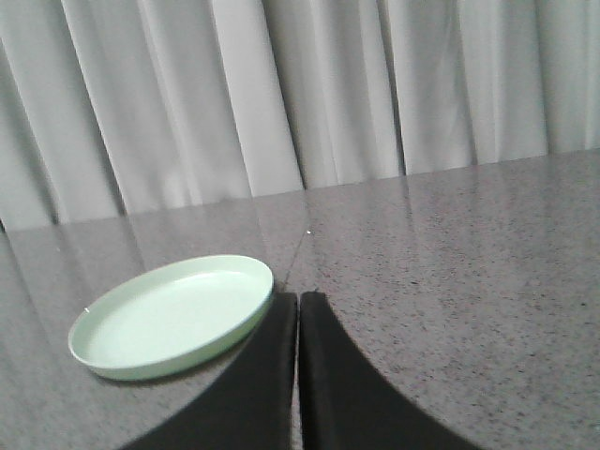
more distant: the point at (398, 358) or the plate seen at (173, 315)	the plate seen at (173, 315)
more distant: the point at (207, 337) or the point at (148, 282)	the point at (148, 282)
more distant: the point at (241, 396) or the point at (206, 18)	the point at (206, 18)
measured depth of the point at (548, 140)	29.9 in
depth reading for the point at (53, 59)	30.0 in
